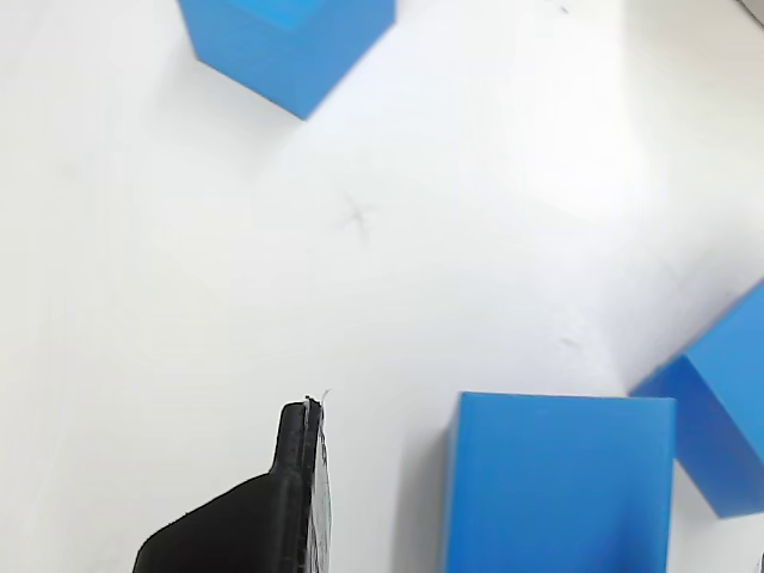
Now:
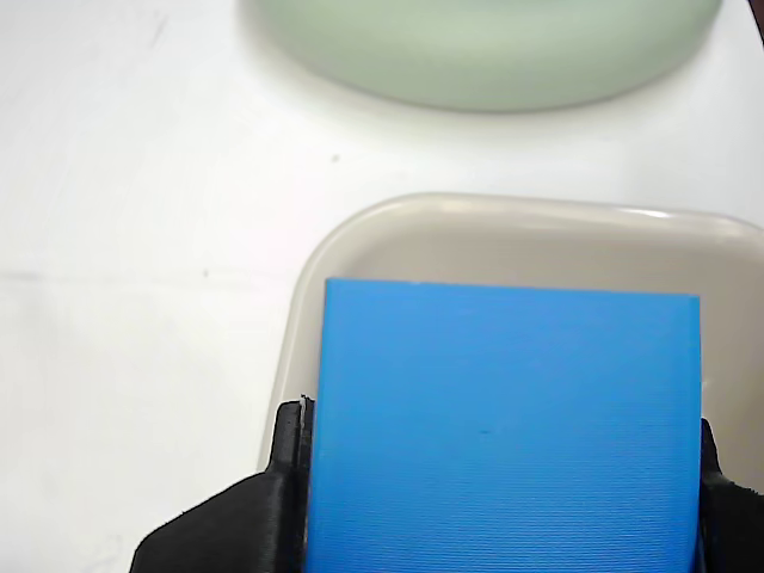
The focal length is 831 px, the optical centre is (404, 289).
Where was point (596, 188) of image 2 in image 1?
out of view
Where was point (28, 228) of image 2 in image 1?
out of view
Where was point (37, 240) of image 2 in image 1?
out of view
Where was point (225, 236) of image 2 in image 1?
out of view
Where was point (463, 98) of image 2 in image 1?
out of view
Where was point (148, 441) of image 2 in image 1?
out of view
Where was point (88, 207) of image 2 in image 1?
out of view
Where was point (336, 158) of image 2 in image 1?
out of view
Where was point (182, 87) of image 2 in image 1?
out of view
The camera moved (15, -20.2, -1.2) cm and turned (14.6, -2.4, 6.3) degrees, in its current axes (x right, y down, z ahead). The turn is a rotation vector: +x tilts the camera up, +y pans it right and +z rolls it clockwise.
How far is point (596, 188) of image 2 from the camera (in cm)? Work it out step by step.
Match in image 1: out of view, so can't triangulate
Depth ≈ 40.4 cm
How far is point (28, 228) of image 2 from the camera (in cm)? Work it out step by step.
Match in image 1: out of view, so can't triangulate
Depth ≈ 41.2 cm
